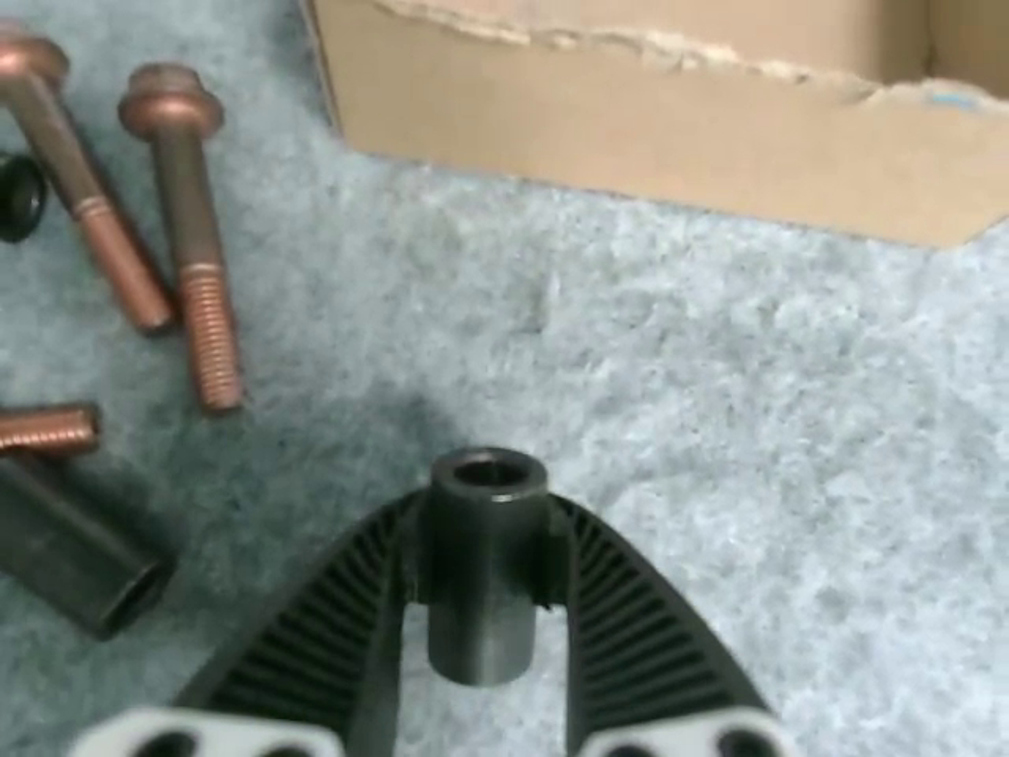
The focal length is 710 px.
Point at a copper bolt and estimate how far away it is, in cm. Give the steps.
Location: (166, 109)
Edge pixels: (157, 63), (237, 347)
Size in the image = sqrt((237 - 157)^2 + (347 - 63)^2) = 295 px
Real size: about 6.1 cm
Depth = focal length * real size / size in the image = 710 * 6.1 / 295 = 14.7 cm
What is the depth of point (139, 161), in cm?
15.4
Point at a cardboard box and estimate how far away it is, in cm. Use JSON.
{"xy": [800, 111], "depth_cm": 12.7}
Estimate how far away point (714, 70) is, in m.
0.119
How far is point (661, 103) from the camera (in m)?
0.128
